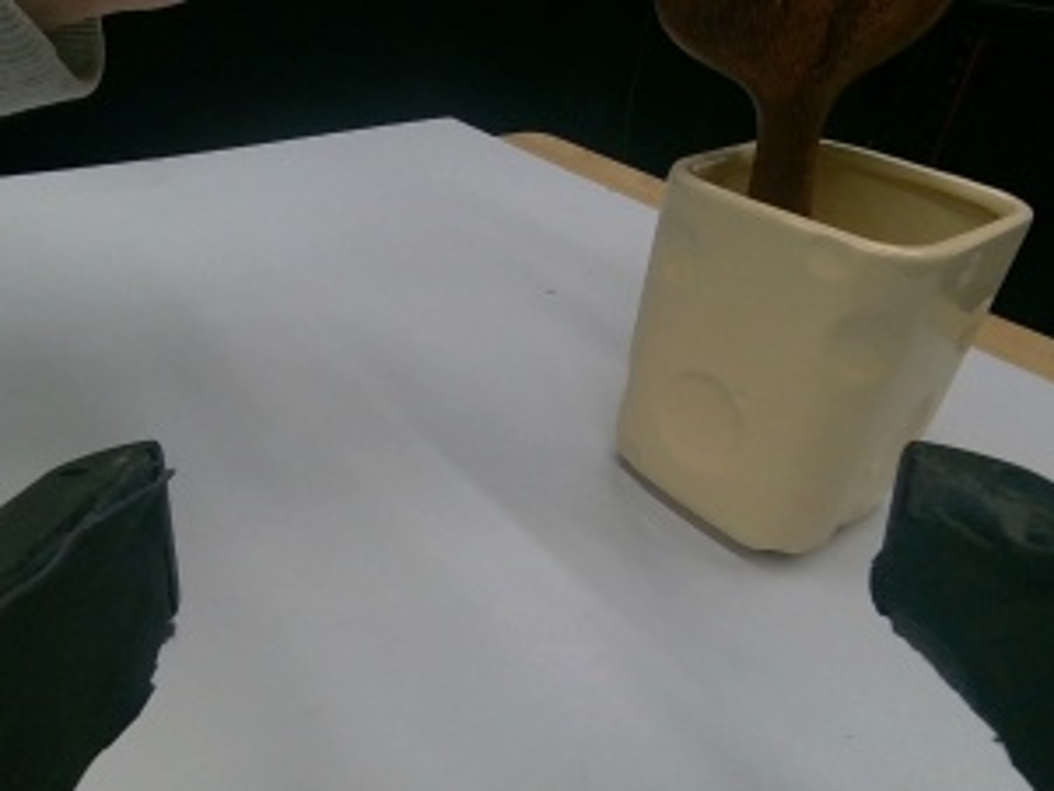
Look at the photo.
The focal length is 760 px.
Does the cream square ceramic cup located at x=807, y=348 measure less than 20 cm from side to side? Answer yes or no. Yes
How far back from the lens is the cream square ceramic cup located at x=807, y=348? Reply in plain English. The estimated depth of the cream square ceramic cup located at x=807, y=348 from the camera is 20.0 cm.
